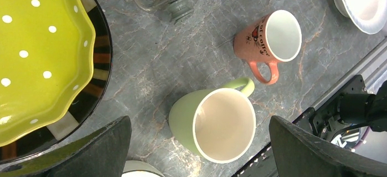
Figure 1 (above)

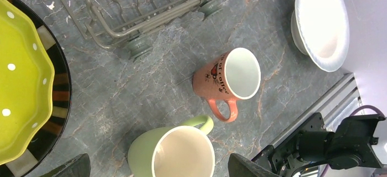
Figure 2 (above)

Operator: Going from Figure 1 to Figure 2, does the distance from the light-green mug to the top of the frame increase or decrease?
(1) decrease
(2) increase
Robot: 2
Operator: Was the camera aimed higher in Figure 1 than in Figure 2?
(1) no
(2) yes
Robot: 1
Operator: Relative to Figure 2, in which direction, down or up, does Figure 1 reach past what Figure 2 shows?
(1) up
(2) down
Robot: 2
